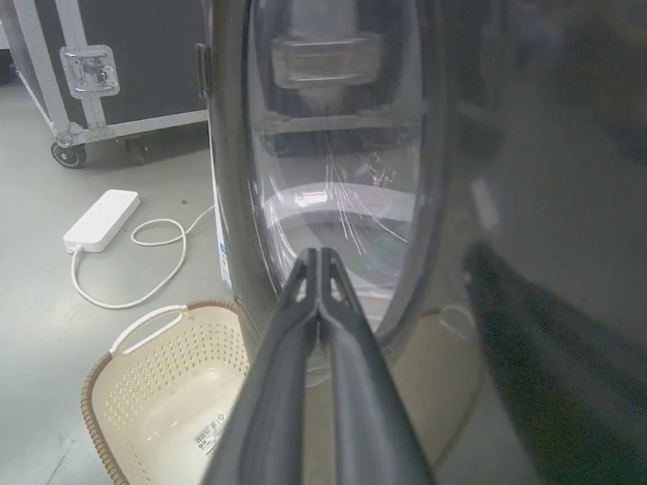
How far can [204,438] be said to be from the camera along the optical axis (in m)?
0.50

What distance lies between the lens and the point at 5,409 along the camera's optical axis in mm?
488

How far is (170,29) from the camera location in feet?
2.95

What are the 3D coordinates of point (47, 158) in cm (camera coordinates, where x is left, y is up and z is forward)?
(97.7, 29.7, 109.6)

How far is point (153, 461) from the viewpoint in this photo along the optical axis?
462 millimetres

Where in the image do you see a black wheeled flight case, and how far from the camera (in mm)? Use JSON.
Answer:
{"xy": [104, 61], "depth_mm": 831}

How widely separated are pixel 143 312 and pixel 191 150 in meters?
0.79

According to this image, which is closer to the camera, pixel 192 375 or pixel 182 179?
pixel 192 375

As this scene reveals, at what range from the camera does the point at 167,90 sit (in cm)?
98.8

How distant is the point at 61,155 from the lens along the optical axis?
1.02 metres

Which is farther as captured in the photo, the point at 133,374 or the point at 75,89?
the point at 75,89

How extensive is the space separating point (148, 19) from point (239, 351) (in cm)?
90.4

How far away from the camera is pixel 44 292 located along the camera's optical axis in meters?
0.67

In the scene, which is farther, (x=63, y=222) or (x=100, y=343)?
(x=63, y=222)

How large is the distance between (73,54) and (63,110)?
147 mm

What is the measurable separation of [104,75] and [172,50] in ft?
0.68

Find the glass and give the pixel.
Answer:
(340, 169)

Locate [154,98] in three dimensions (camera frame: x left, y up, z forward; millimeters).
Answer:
(518, 443, 974)

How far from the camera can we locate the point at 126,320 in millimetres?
642
